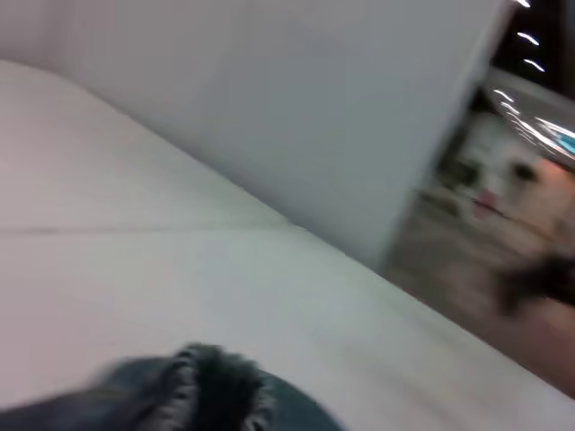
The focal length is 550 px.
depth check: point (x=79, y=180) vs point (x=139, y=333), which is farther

Point (x=79, y=180), it's more distant.

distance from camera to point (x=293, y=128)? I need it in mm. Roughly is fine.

That's 846 millimeters.

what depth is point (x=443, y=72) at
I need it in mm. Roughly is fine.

755 millimeters, roughly.

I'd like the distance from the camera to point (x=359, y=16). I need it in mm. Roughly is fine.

Approximately 788 millimeters.

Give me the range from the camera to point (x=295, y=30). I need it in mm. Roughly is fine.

Its depth is about 829 millimeters.

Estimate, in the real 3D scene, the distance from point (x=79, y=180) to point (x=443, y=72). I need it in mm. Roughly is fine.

Best guess: 494 millimeters.

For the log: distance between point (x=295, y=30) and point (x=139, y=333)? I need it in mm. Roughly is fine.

590 millimeters or so.

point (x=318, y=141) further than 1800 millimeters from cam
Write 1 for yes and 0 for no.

0

